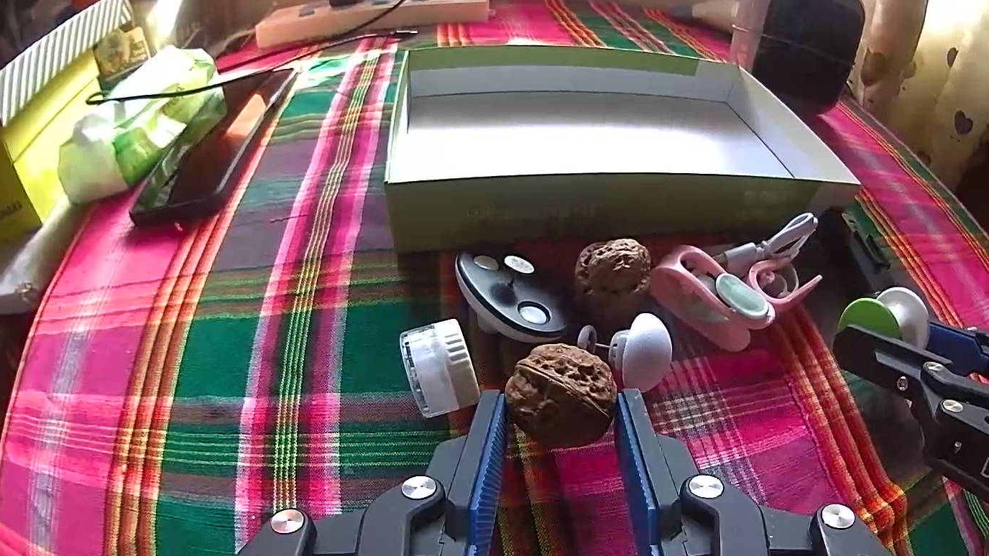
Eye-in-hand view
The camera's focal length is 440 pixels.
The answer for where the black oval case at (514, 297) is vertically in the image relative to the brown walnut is up.
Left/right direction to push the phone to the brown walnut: right.
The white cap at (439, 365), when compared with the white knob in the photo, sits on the left.
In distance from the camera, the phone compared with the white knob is farther.
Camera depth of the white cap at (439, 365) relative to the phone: closer.
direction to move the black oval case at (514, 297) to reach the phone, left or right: left
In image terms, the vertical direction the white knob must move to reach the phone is up.
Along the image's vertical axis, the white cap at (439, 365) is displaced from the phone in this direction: down.
